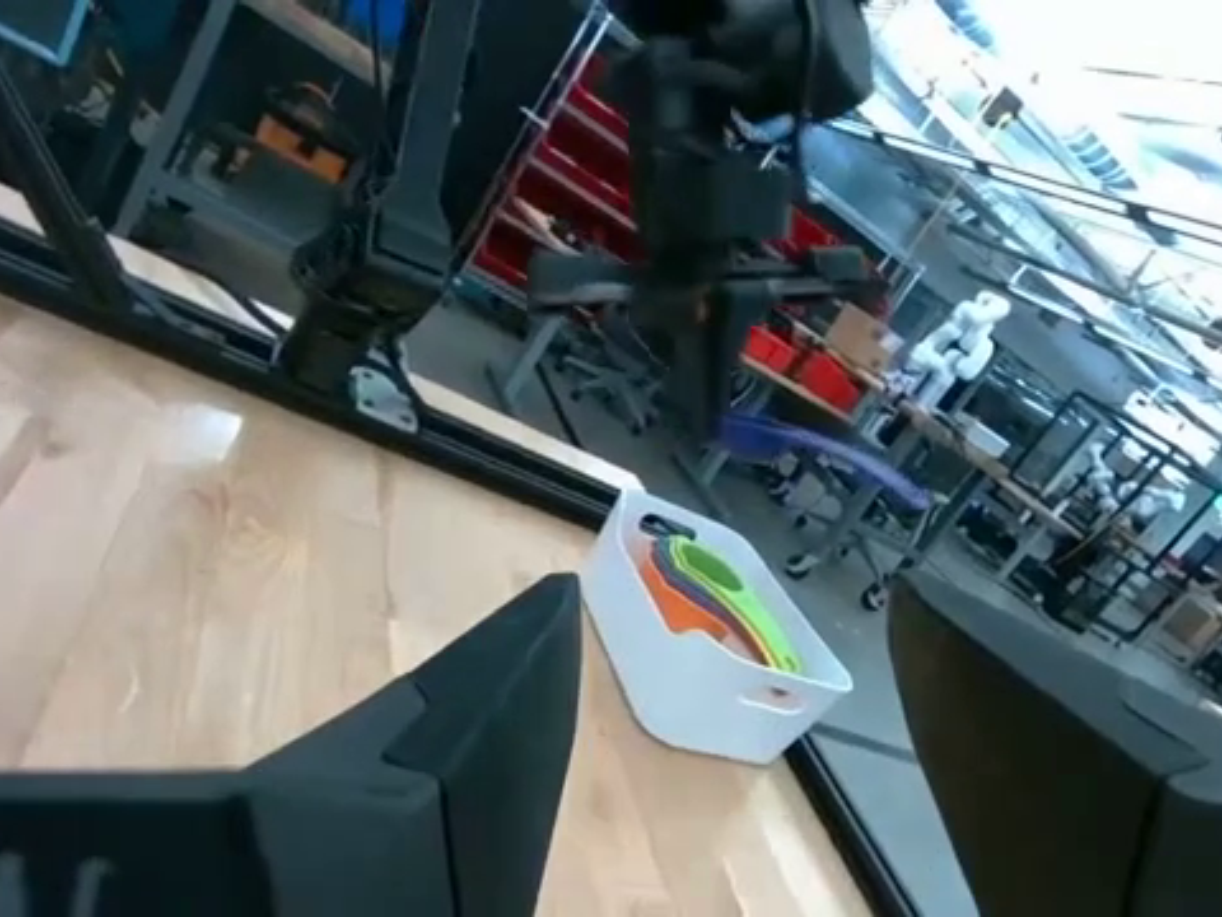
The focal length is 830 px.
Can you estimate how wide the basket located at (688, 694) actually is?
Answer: About 0.198 metres.
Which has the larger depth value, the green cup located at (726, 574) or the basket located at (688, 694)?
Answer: The green cup.
